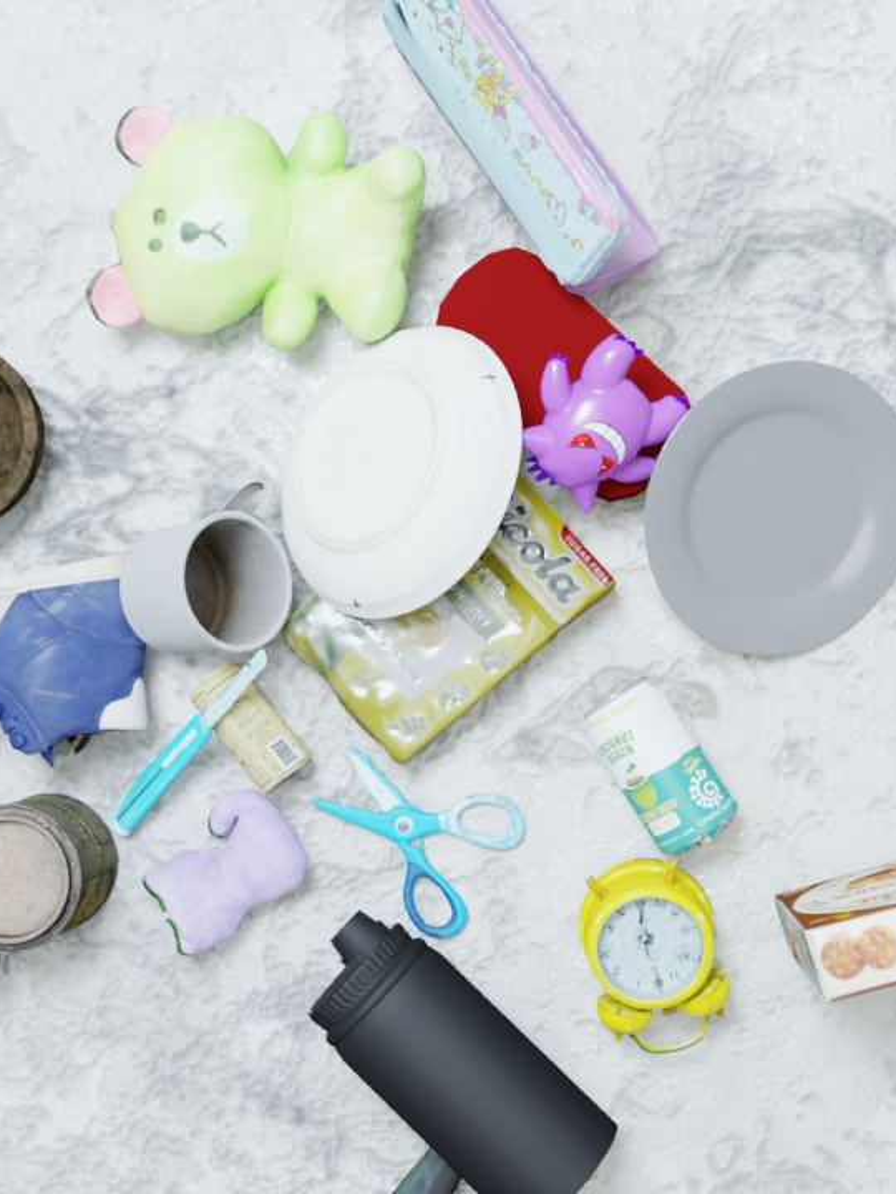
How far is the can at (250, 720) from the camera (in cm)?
95.1
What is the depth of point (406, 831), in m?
0.948
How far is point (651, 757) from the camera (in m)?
0.894
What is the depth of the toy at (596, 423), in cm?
88.7
